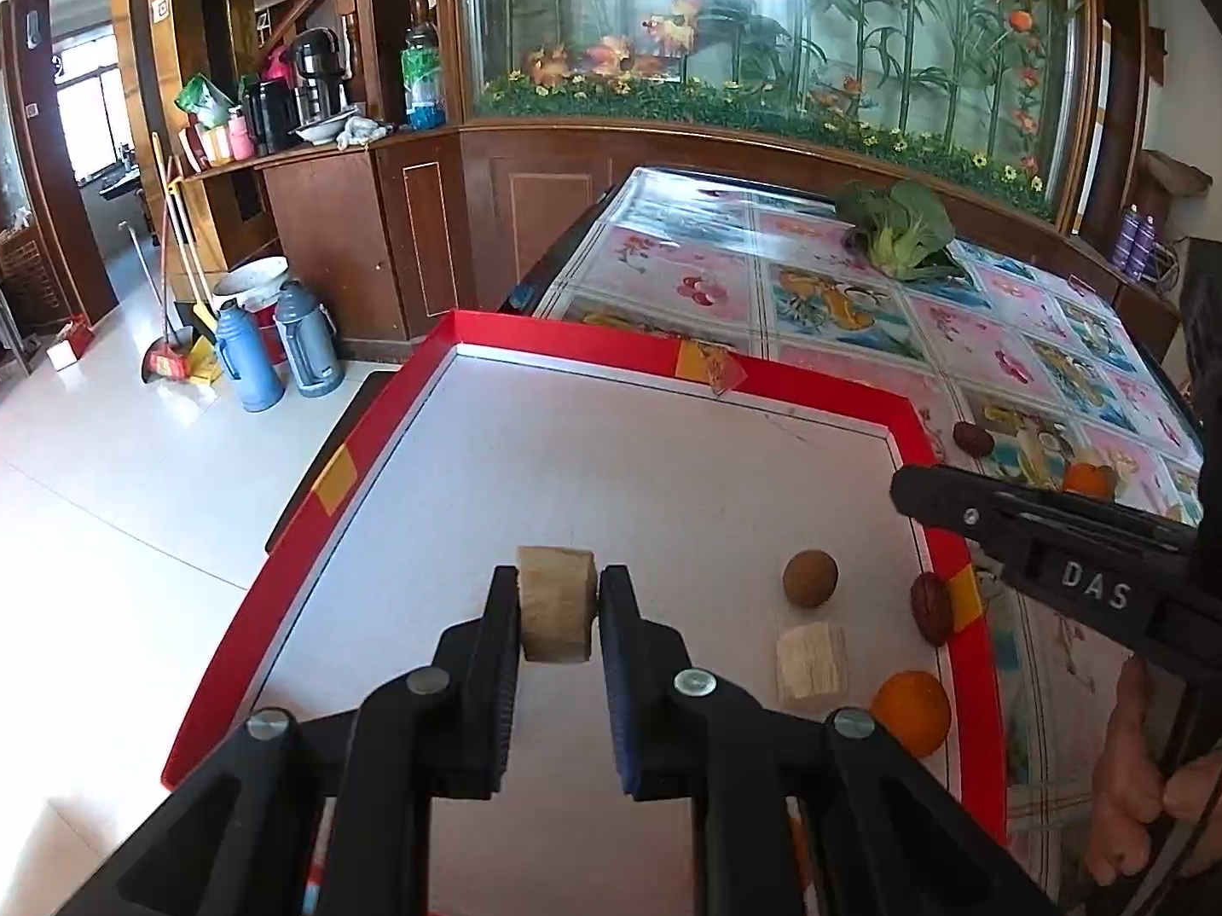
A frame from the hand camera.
the tan fruit chunk located at (554,602) span across (cm): 1.6
far object the red date vs the orange: red date
the brown longan vs the pale chunk located at (811,662) nearer: pale chunk
the tan fruit chunk located at (554,602) range from camera (cm): 10.2
